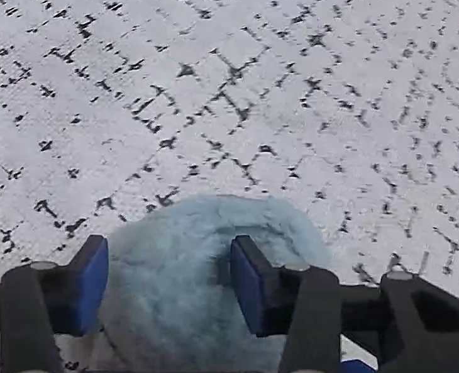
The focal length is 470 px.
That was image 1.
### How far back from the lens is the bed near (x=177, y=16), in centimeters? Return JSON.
{"value_cm": 26.2}

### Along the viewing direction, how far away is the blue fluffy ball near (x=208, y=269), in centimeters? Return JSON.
{"value_cm": 15.4}

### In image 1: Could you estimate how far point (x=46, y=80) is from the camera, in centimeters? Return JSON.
{"value_cm": 21.8}

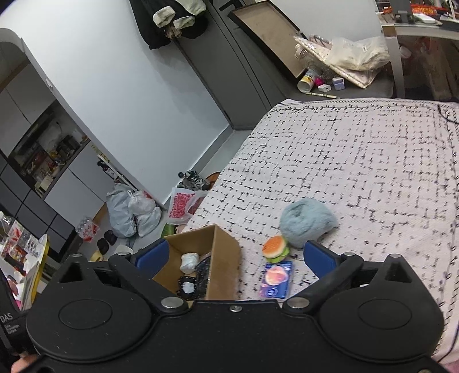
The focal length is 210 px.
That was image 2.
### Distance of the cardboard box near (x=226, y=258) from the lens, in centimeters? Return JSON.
{"value_cm": 37.1}

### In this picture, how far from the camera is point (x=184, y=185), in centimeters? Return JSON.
{"value_cm": 147.6}

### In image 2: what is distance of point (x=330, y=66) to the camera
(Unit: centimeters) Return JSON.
{"value_cm": 66.1}

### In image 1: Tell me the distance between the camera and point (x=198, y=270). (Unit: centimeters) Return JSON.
{"value_cm": 15.3}

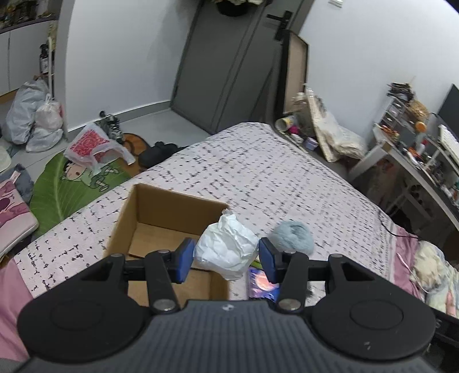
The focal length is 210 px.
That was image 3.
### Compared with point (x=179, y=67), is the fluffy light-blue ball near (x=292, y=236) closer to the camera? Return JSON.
{"value": true}

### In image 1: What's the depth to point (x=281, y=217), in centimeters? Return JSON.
{"value_cm": 17.4}

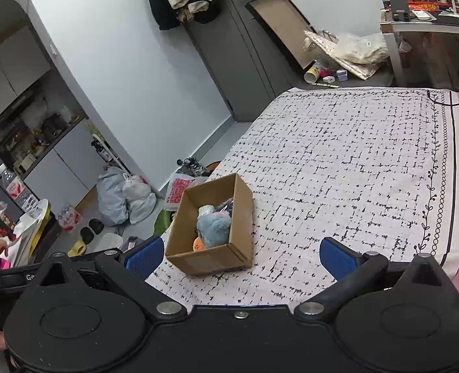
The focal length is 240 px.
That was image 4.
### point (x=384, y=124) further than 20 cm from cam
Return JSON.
{"value": true}

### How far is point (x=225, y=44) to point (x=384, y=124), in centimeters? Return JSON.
{"value_cm": 133.8}

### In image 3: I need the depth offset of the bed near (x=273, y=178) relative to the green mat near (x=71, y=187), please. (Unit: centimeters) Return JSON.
{"value_cm": -25.1}

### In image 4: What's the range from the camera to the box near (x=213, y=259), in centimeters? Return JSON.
{"value_cm": 44.3}

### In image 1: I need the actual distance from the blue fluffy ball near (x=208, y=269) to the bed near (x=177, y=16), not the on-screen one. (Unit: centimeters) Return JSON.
{"value_cm": 16.8}

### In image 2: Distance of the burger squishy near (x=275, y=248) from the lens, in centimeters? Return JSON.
{"value_cm": 35.7}

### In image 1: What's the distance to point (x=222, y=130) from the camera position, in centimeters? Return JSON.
{"value_cm": 24.6}

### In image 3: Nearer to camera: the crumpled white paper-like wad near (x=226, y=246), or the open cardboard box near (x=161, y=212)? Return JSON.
{"value": "crumpled white paper-like wad"}

